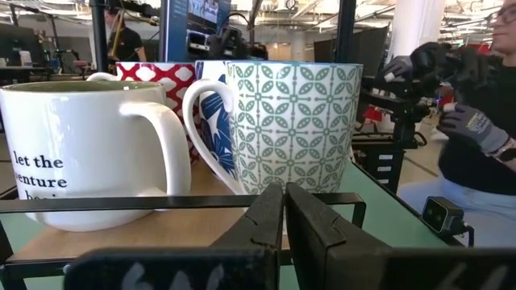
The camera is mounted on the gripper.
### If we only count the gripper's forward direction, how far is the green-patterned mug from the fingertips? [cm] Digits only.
3.9

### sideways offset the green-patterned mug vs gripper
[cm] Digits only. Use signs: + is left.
-0.6

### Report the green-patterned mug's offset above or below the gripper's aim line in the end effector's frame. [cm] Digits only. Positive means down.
-1.6

